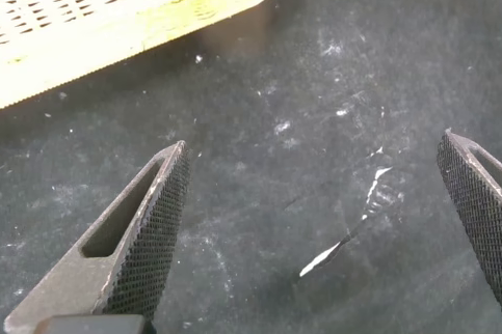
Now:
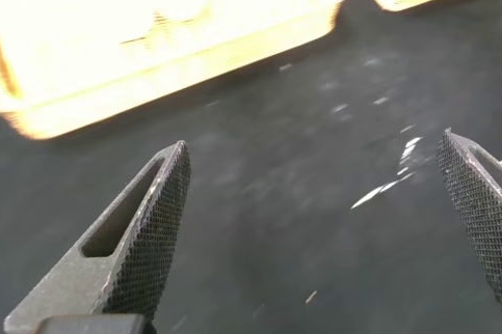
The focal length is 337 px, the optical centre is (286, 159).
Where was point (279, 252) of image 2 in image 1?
out of view
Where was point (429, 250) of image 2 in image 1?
[391, 322]
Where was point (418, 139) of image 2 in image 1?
[387, 169]
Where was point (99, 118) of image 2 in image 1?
out of view
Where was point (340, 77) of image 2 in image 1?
[284, 77]
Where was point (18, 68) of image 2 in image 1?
out of view
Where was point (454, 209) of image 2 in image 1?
[424, 262]
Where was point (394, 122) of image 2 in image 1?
[358, 147]
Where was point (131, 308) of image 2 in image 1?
on the gripper
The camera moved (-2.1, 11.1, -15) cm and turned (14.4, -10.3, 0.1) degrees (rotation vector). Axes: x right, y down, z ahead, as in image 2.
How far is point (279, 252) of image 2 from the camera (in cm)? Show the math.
Match in image 1: out of view, so can't triangulate
Depth by eye ≈ 35.2 cm
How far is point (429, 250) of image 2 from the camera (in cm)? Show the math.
Match in image 1: (391, 322)
Lens distortion: small
With the camera's turn undone = (391, 322) rotated by (-14.4, 10.3, -0.1) degrees = (491, 466)
Shift in y = 466 - 250 = 216 px
Pixels from centre = 466 - 159 = 307 px
Depth = (focal length × move down - pixels from centre × move ahead) / shift = (337 × 11.1 - 307 × (-15)) / 216 = (3740.7 - (-4605)) / 216 = 8345.7 / 216 = 38.6 cm
